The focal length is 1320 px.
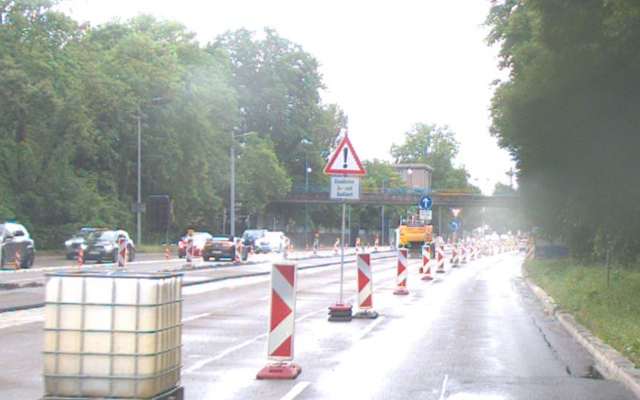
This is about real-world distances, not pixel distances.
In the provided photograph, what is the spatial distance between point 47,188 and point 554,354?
198 feet

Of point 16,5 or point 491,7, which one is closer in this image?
point 491,7

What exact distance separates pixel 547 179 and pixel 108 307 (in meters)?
40.1

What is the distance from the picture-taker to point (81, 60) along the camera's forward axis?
78717mm

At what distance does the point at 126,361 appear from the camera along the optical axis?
38.8 feet

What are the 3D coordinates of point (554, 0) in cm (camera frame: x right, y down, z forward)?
(408, -334, 2289)

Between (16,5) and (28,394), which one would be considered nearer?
(28,394)

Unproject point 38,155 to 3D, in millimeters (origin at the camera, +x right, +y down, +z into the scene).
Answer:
(-15370, -2304, 75901)

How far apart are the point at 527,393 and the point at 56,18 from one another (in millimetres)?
59543

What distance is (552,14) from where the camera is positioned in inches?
915

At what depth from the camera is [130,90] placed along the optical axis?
7745cm

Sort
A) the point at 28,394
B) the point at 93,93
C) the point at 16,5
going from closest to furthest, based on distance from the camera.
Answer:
1. the point at 28,394
2. the point at 16,5
3. the point at 93,93

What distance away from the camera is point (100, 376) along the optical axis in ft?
38.9

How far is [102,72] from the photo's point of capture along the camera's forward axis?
82.3 m

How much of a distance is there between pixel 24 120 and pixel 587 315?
44.6 meters

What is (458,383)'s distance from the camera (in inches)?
579

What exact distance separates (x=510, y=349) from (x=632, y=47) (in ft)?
17.6

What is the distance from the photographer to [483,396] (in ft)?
44.3

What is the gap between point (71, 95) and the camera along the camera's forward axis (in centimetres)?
7366

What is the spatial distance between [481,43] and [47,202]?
90.9 feet

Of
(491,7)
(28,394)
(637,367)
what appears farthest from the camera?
(491,7)

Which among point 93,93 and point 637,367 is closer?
point 637,367

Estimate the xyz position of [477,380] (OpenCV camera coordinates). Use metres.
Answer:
(1.75, 1.92, 14.64)
